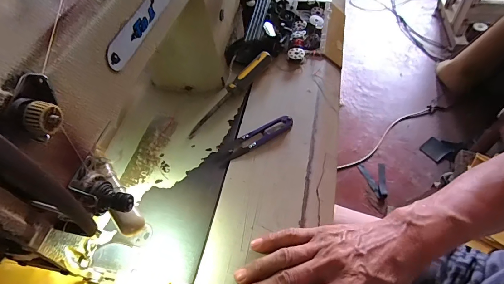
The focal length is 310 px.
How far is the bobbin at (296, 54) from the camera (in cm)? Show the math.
Opposite edges: (287, 53), (305, 53)
Physical size across the view ≈ 2.7 cm
Size in the image = 305 - 287 = 18 px
Depth = focal length * physical size / size in the image = 310 * 2.7 / 18 = 46.5 cm
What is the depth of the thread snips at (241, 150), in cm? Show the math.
Opposite edges: (217, 158), (292, 119)
Physical size across the view ≈ 10.5 cm
Size in the image = sqrt((292 - 217)^2 + (158 - 119)^2) = 85 px
Depth = focal length * physical size / size in the image = 310 * 10.5 / 85 = 38.3 cm
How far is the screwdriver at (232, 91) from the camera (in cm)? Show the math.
Opposite edges: (271, 54), (188, 137)
Physical size across the view ≈ 15.9 cm
Size in the image = sqrt((271 - 188)^2 + (137 - 54)^2) = 117 px
Depth = focal length * physical size / size in the image = 310 * 15.9 / 117 = 42.1 cm
